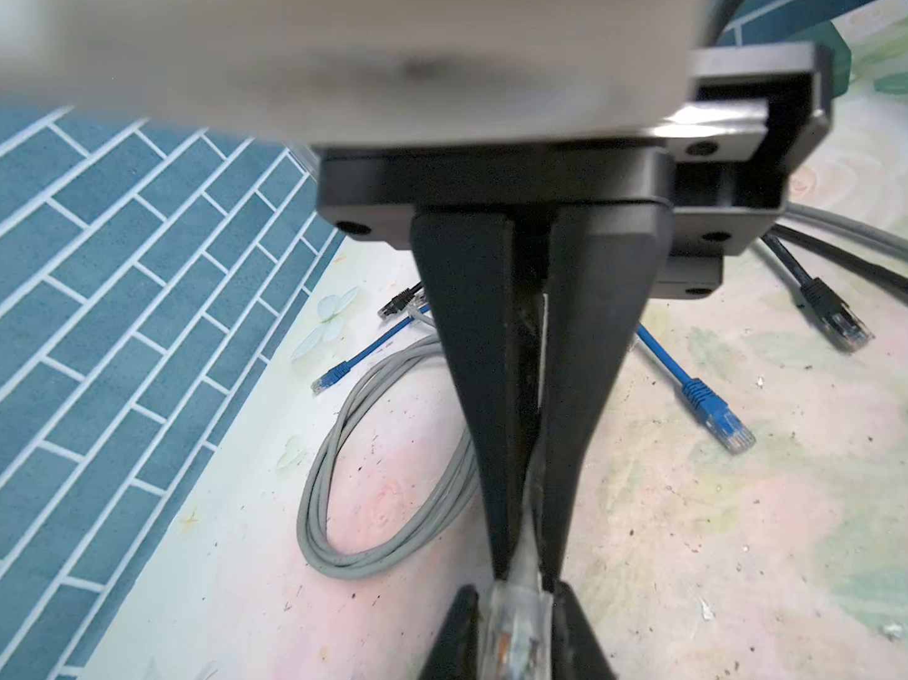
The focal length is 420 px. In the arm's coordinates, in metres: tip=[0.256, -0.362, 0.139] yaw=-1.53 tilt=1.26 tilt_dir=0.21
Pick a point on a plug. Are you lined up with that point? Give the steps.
Plug: pixel (514, 637)
Where the gripper would land if lowered vertically: (506, 597)
Error right in the picture ≈ 0.008 m
Error up in the picture ≈ -0.009 m
Picture right, in the arm's axes = (cos(yaw), sin(yaw)) = (cos(-1.53), sin(-1.53)) = (0.041, -0.999)
Picture up, in the arm's axes = (-sin(yaw), cos(yaw)) = (0.999, 0.041)
Move = error right × picture right + error up × picture up = 0.008 × (0.041, -0.999) + (-0.009) × (0.999, 0.041) = (-0.009, -0.008) m
Goal = tip + move = (0.256, -0.362) + (-0.009, -0.008) = (0.247, -0.370) m
Length of the move = √((-0.009)² + (-0.008)²) = 0.012 m
Lined up (within 0.02 m)? 0.012 < 0.02, so yes
